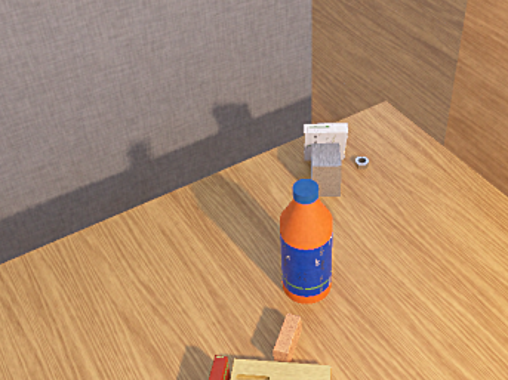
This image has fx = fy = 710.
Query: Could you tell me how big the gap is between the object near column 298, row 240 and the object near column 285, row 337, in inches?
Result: 1.6 in
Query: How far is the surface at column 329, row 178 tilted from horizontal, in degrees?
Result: 90 deg
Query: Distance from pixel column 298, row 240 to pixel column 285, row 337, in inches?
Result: 4.6 in
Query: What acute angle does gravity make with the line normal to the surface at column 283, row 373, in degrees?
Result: 0 deg
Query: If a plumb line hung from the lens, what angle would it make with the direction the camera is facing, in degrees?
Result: 47 deg
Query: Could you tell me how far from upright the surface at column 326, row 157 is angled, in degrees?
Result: 90 deg
